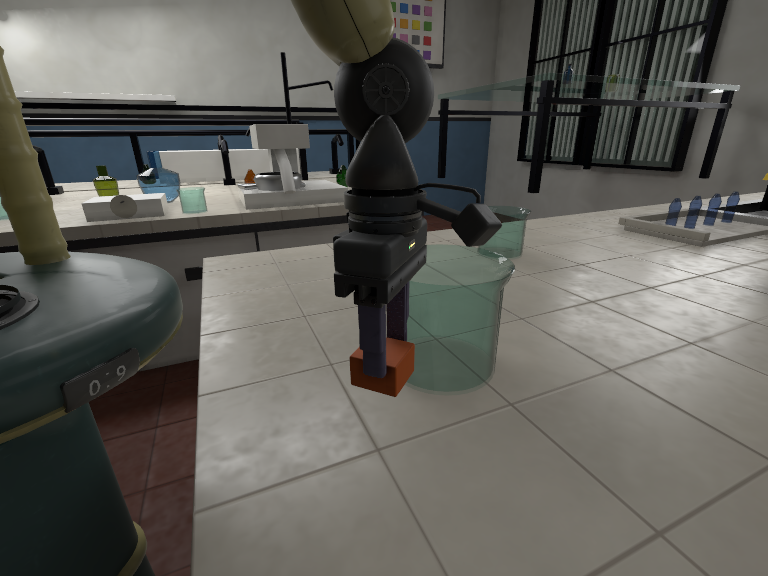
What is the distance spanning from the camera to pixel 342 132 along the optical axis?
4582mm

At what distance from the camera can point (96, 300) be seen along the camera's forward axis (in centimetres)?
36.5

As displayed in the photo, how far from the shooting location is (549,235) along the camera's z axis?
5.067ft

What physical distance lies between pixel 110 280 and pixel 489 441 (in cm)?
50.0

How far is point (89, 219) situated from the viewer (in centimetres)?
192.0

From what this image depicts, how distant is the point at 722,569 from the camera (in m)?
0.353

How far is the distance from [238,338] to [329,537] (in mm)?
483

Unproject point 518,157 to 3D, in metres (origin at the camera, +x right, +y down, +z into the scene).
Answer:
(2.098, -2.035, 5.885)

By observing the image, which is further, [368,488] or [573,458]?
[573,458]

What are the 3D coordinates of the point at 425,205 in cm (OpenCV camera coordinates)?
(3.2, -6.4, 29.4)

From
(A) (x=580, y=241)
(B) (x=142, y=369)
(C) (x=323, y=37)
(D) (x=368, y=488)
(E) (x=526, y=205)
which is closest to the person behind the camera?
(C) (x=323, y=37)

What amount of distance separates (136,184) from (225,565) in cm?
413.8

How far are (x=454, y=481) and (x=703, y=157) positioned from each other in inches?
190.20

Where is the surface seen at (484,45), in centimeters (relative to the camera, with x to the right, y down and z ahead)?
(160.6, -387.4, 602.9)

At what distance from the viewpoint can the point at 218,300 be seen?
96.1cm

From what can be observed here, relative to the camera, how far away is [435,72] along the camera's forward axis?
5859mm

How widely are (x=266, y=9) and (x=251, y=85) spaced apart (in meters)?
0.907

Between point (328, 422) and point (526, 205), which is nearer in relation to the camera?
point (328, 422)

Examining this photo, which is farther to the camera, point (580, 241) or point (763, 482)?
point (580, 241)

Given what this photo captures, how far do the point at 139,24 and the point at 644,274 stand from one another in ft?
18.497

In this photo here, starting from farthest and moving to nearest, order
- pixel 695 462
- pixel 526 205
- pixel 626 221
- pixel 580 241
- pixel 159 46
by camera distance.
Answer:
pixel 526 205 → pixel 159 46 → pixel 626 221 → pixel 580 241 → pixel 695 462

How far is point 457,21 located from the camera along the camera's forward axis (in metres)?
5.732

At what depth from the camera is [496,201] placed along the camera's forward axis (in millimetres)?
6718
